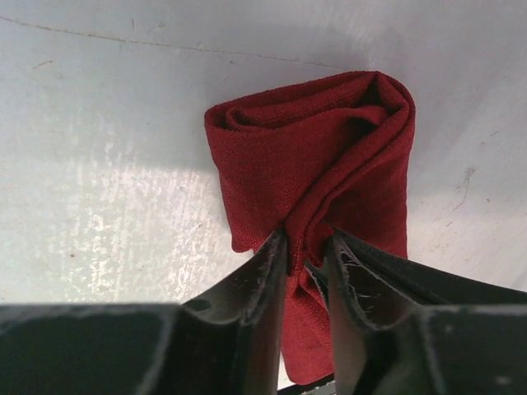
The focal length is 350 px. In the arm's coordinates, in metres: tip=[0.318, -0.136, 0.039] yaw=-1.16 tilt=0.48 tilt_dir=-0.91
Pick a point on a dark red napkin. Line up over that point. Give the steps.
Dark red napkin: at (310, 139)
Going straight down, the gripper lands at: (307, 241)
Offset right in the picture: about 0.007 m
Offset up in the picture: about 0.043 m
Picture right, in the arm's axes = (cos(yaw), sin(yaw)) = (cos(-1.16), sin(-1.16)) = (0.399, -0.917)
Picture up, in the arm's axes = (-sin(yaw), cos(yaw)) = (0.917, 0.399)
Move = offset right * picture right + offset up * picture up = 0.007 * (0.399, -0.917) + 0.043 * (0.917, 0.399) = (0.042, 0.011) m
Target = tip + move = (0.318, -0.136) + (0.042, 0.011) = (0.360, -0.125) m
Length of the move = sqrt(0.042^2 + 0.011^2) = 0.043 m
Already lined up (within 0.02 m)? 0.043 >= 0.02, so no
